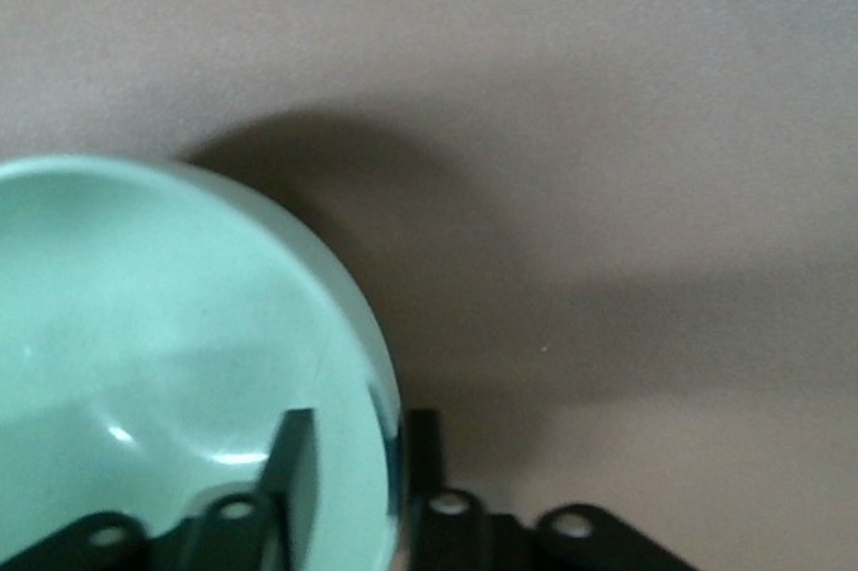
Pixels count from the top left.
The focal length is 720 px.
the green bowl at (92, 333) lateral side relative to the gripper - Left
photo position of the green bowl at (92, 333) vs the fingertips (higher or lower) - Higher
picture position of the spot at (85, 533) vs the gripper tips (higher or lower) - Lower
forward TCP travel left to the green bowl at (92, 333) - 3.7 centimeters
